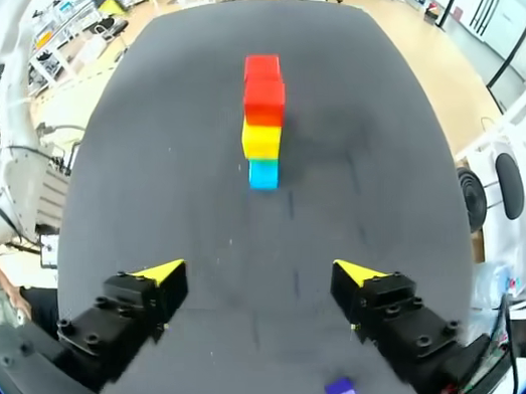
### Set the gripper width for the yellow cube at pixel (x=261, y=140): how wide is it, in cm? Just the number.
3.0

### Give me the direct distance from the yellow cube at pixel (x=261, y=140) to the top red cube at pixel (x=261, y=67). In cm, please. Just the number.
6.4

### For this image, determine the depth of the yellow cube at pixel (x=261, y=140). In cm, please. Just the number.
17.1

